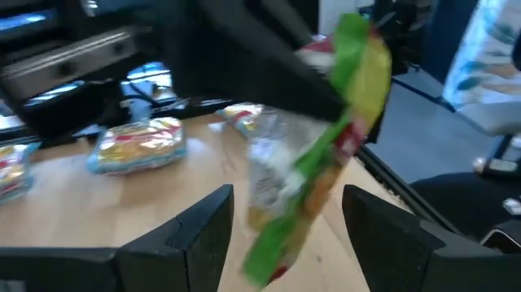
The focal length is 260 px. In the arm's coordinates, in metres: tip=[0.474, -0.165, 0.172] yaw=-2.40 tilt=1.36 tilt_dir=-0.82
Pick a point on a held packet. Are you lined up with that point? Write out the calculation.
Held packet: at (326, 154)
Spot straight below the gripper: (286, 194)
Offset right in the image ~ 0.016 m
Offset up in the image ~ 0.006 m
Image right, in the arm's axes = (cos(yaw), sin(yaw)) = (cos(-2.40), sin(-2.40)) = (-0.737, -0.675)
Image up, in the arm's axes = (-sin(yaw), cos(yaw)) = (0.675, -0.737)
Move = offset right * image right + offset up * image up = 0.016 * (-0.737, -0.675) + 0.006 * (0.675, -0.737) = (-0.008, -0.015) m
New position = tip + move = (0.474, -0.165) + (-0.008, -0.015) = (0.466, -0.180) m
Length of the move = sqrt((-0.008)**2 + (-0.015)**2) = 0.017 m
Lined up (within 0.02 m)? 0.017 < 0.02, so yes
